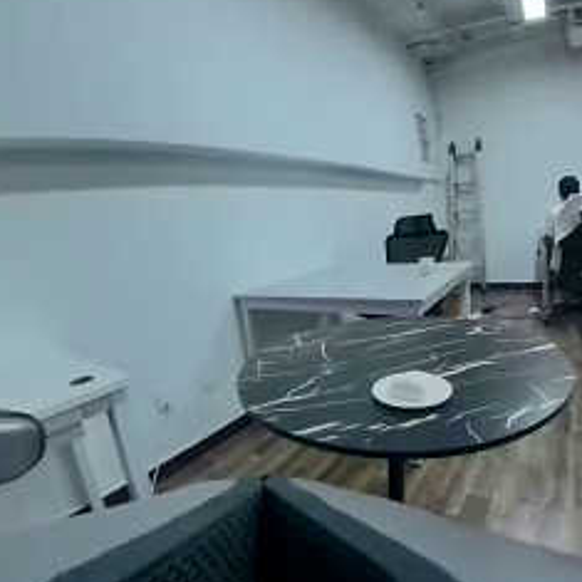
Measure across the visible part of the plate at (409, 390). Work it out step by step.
Physical size: about 15.5 cm
Edge pixels: (372, 391), (451, 391)
Size in pixels = 451 - 372 = 79 px
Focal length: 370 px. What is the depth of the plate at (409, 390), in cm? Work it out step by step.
Distance from the camera = focal length * physical size / size in pixels = 370 * 15.5 / 79 = 72.6 cm
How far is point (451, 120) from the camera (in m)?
4.28
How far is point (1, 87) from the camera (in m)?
1.01
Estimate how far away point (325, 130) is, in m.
2.44
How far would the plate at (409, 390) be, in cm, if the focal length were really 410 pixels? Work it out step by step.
Distance from the camera = focal length * physical size / size in pixels = 410 * 15.5 / 79 = 80.4 cm
